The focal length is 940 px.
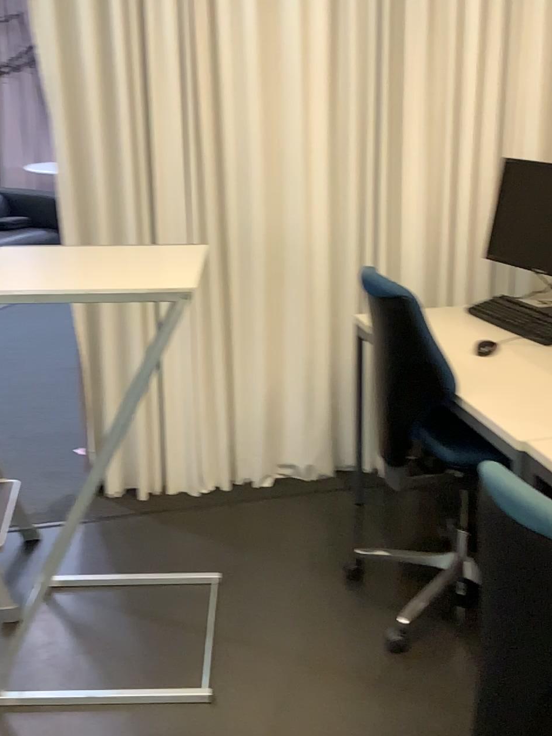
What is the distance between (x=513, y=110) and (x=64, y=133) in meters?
1.65

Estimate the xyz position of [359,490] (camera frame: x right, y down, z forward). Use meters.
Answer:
(0.31, 0.45, 3.53)

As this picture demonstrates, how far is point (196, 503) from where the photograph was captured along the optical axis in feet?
11.8

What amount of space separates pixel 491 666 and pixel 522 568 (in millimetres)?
219

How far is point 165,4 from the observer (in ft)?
10.1

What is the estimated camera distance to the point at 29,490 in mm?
3697

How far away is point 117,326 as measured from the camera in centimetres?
349

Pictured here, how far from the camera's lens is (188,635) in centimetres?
272

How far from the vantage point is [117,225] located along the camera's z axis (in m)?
3.35

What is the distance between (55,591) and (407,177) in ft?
6.20

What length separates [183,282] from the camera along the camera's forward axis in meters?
2.25

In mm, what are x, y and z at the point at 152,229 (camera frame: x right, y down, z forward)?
(-445, -497, 3353)

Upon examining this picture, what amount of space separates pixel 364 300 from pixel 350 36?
119 cm

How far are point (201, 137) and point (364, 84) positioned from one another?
62 centimetres

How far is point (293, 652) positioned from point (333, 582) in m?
0.40

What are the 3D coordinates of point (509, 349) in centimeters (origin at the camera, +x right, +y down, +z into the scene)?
(70, -6, 283)

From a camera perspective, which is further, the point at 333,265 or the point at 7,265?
the point at 333,265

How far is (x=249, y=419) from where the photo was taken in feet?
11.9

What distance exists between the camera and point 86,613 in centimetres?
282
